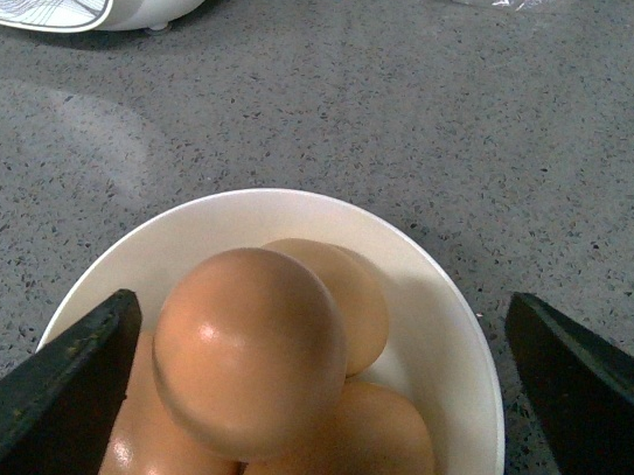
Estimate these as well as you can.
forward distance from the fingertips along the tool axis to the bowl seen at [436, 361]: 13mm.
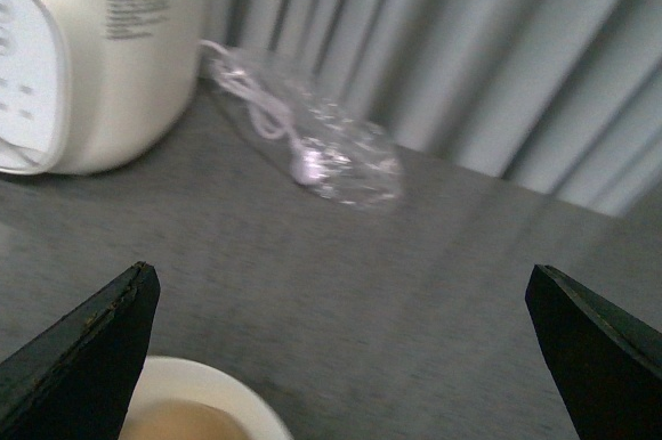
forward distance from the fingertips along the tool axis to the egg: 32mm.
